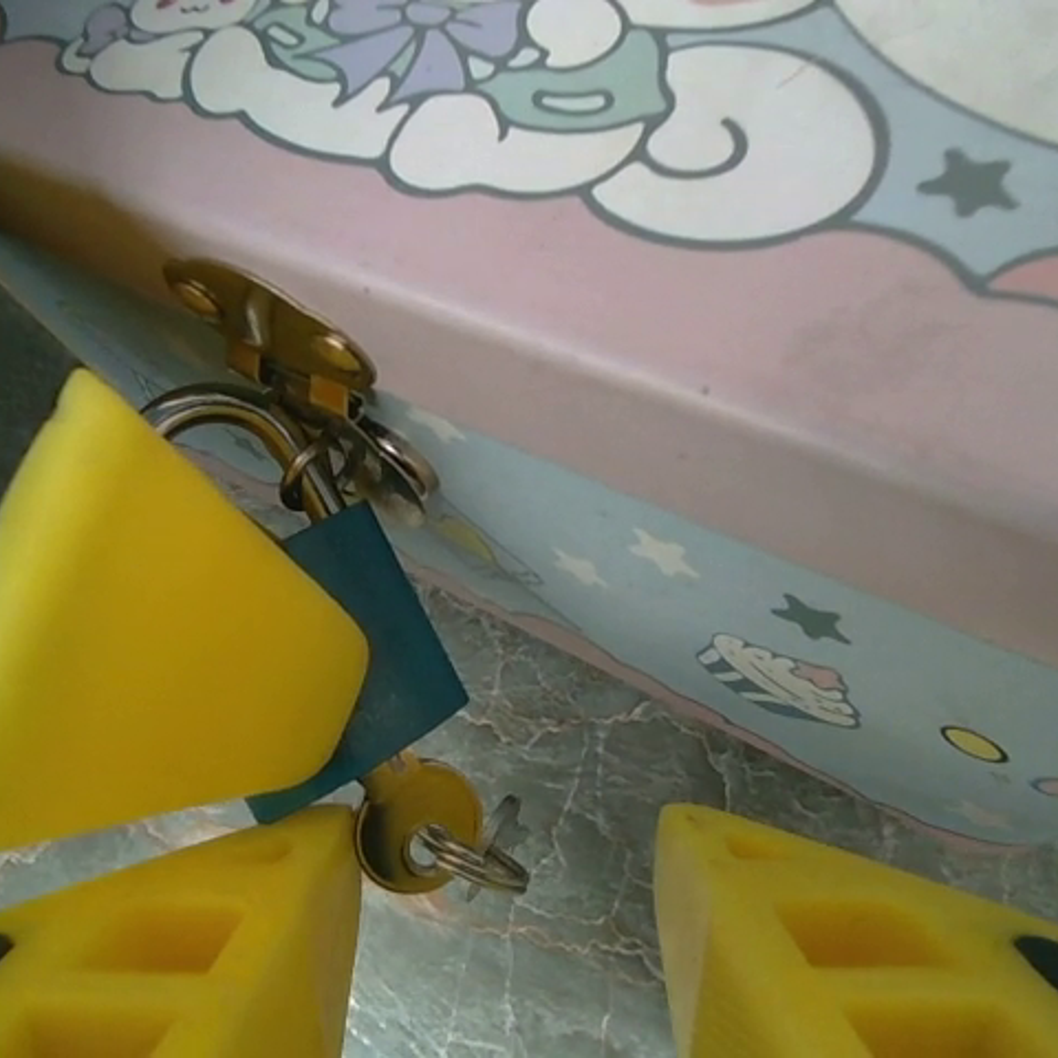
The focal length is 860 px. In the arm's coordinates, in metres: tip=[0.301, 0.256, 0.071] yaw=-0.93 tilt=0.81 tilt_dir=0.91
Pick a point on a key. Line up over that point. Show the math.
Key: pixel (393, 832)
Spot straight below the gripper: (515, 845)
Gap right in the image ≈ -0.011 m
Gap up in the image ≈ 0.002 m
Image right, in the arm's axes = (cos(yaw), sin(yaw)) = (cos(-0.93), sin(-0.93)) = (0.598, -0.802)
Image up, in the arm's axes = (-sin(yaw), cos(yaw)) = (0.802, 0.598)
Move = gap right * image right + gap up * image up = -0.011 * (0.598, -0.802) + 0.002 * (0.802, 0.598) = (-0.005, 0.010) m
New position = tip + move = (0.301, 0.256) + (-0.005, 0.010) = (0.296, 0.266) m
Length of the move = sqrt((-0.005)^2 + 0.010^2) = 0.011 m
Lined up already (within 0.02 m)? 0.011 < 0.02, so yes
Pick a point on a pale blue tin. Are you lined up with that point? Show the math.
Pale blue tin: pixel (790, 331)
Spot straight below the gripper: (515, 845)
Gap right in the image ≈ 0.031 m
Gap up in the image ≈ 0.033 m
Image right, in the arm's axes = (cos(yaw), sin(yaw)) = (cos(-0.93), sin(-0.93)) = (0.598, -0.802)
Image up, in the arm's axes = (-sin(yaw), cos(yaw)) = (0.802, 0.598)
Move = gap right * image right + gap up * image up = 0.031 * (0.598, -0.802) + 0.033 * (0.802, 0.598) = (0.045, -0.005) m
New position = tip + move = (0.301, 0.256) + (0.045, -0.005) = (0.346, 0.251) m
Length of the move = sqrt(0.045^2 + (-0.005)^2) = 0.045 m
Lined up (within 0.02 m)? 0.045 >= 0.02, so no
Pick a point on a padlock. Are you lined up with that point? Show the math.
Padlock: pixel (371, 627)
Spot straight below the gripper: (515, 845)
Gap right in the image ≈ -0.009 m
Gap up in the image ≈ 0.021 m
Image right, in the arm's axes = (cos(yaw), sin(yaw)) = (cos(-0.93), sin(-0.93)) = (0.598, -0.802)
Image up, in the arm's axes = (-sin(yaw), cos(yaw)) = (0.802, 0.598)
Move = gap right * image right + gap up * image up = -0.009 * (0.598, -0.802) + 0.021 * (0.802, 0.598) = (0.011, 0.020) m
New position = tip + move = (0.301, 0.256) + (0.011, 0.020) = (0.312, 0.276) m
Length of the move = sqrt(0.011^2 + 0.020^2) = 0.023 m
Lined up (within 0.02 m)? 0.023 >= 0.02, so no
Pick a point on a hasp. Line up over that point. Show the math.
Hasp: pixel (270, 331)
Spot straight below the gripper: (515, 845)
Gap right in the image ≈ -0.011 m
Gap up in the image ≈ 0.043 m
Image right, in the arm's axes = (cos(yaw), sin(yaw)) = (cos(-0.93), sin(-0.93)) = (0.598, -0.802)
Image up, in the arm's axes = (-sin(yaw), cos(yaw)) = (0.802, 0.598)
Move = gap right * image right + gap up * image up = -0.011 * (0.598, -0.802) + 0.043 * (0.802, 0.598) = (0.028, 0.035) m
New position = tip + move = (0.301, 0.256) + (0.028, 0.035) = (0.329, 0.291) m
Length of the move = sqrt(0.028^2 + 0.035^2) = 0.045 m
Lined up already (within 0.02 m)? 0.045 >= 0.02, so no
